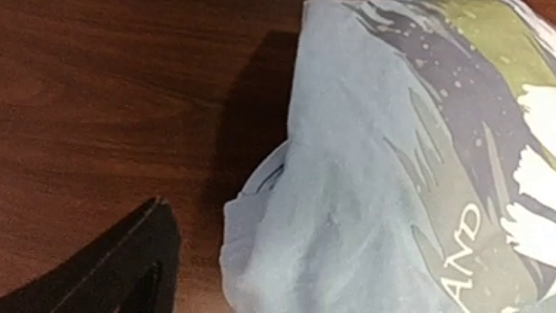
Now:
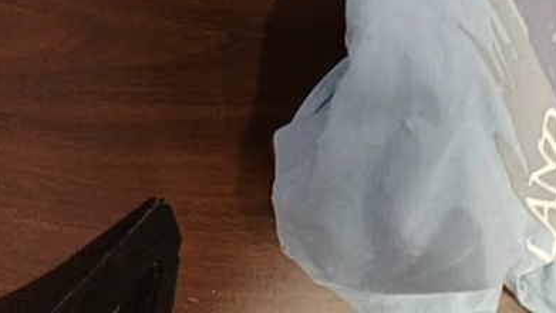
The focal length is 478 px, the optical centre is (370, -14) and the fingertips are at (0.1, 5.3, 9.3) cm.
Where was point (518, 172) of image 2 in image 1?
[433, 257]
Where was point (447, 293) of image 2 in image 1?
out of view
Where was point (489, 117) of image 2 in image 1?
[407, 213]
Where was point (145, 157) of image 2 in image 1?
[109, 206]
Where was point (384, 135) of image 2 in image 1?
[312, 226]
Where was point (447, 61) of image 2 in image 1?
[370, 169]
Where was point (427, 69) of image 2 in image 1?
[351, 174]
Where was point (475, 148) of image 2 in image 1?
[393, 238]
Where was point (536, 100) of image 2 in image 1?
[456, 197]
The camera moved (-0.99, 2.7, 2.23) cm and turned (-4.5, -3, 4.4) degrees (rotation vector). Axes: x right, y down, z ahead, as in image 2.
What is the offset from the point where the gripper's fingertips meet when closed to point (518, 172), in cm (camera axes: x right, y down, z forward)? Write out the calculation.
Same point in image 1: (433, 257)
Lens distortion: noticeable, but triangulation still works here
With the camera's turn undone = (433, 257) rotated by (4.5, 3, -4.4) degrees = (474, 205)
Disparity in x = 474 - 518 = -44 px
Pixels from centre = 474 - 370 = 104 px
Depth = (focal length * move right - pixels from centre * move ahead) / disparity = (478 * (-0.99) - 104 * 2.23) / (-44) = (-473.22 - 231.92) / (-44) = -705.14 / (-44) = 16.0 cm
Right of the camera ~ 5.4 cm
Down from the camera ~ 6.8 cm
Offset = (right, down, depth) - fingertips = (5.4, 6.8, 16.0) - (0.1, 5.3, 9.3) = (5.3, 1.5, 6.7) cm
If I closed now, would that point be between the fingertips? no
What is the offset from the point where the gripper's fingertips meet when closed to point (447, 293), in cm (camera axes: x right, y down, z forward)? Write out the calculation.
Same point in image 1: out of view, so can't triangulate
Estimated depth ~ 13.2 cm
Right of the camera ~ 2.5 cm
Down from the camera ~ 9.9 cm
Offset = (right, down, depth) - fingertips = (2.5, 9.9, 13.2) - (0.1, 5.3, 9.3) = (2.4, 4.6, 3.9) cm
If I closed now, would that point be between the fingertips? no
